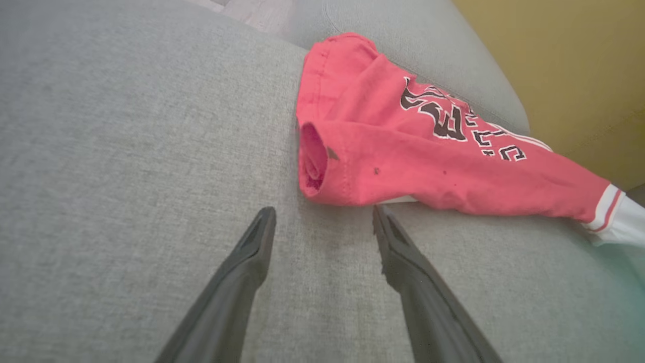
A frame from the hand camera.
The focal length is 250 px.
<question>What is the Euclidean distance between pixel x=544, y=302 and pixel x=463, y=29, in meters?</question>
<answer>0.742 meters.</answer>
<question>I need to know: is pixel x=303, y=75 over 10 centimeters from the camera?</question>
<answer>Yep.</answer>
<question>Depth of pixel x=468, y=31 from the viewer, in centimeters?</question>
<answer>69.9 centimeters.</answer>
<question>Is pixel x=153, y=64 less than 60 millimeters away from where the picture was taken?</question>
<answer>Nope.</answer>
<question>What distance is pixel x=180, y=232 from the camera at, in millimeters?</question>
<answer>103 millimeters.</answer>
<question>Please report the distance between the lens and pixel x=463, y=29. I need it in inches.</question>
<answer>26.2 inches.</answer>
